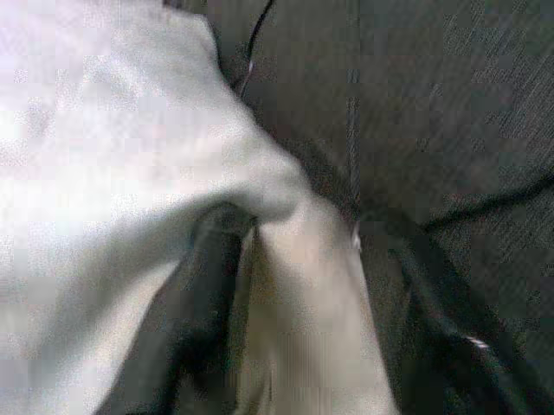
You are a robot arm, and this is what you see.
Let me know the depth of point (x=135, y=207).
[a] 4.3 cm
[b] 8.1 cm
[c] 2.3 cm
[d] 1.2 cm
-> b
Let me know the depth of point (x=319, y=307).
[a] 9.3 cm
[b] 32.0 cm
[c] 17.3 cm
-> a
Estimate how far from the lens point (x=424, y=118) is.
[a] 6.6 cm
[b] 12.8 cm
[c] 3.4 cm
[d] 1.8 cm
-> b
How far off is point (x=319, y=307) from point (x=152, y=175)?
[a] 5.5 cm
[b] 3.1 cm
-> a
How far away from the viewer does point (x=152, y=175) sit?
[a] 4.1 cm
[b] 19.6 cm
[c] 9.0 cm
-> c
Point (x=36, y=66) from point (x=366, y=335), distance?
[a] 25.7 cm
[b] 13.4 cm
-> b
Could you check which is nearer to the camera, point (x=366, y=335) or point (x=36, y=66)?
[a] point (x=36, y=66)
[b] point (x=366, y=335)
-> b
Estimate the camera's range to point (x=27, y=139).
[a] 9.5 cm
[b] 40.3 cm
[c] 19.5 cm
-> a
